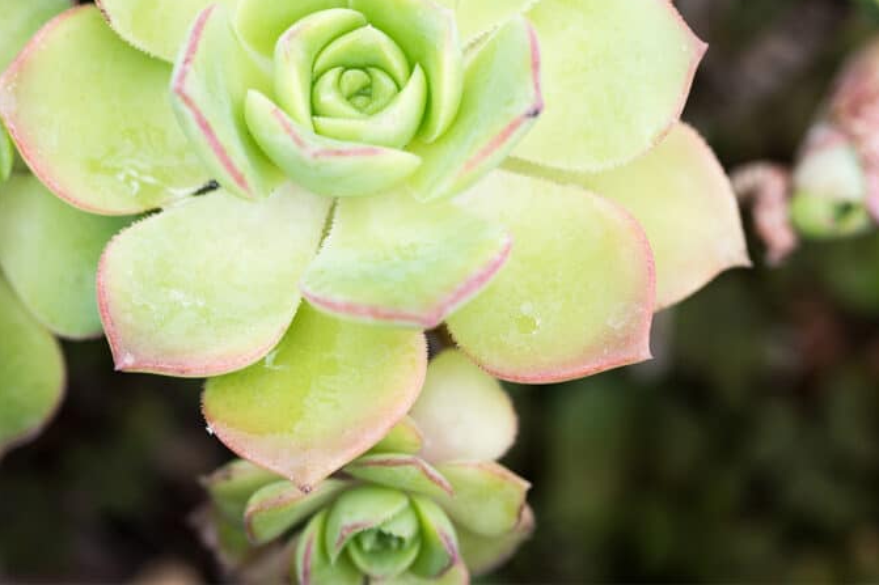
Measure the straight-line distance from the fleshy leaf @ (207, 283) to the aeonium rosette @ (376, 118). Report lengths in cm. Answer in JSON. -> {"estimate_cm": 3.0}
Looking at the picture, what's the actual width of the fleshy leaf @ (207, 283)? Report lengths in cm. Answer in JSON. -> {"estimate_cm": 2.2}
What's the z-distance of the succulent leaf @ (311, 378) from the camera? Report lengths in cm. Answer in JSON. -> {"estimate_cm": 25.5}
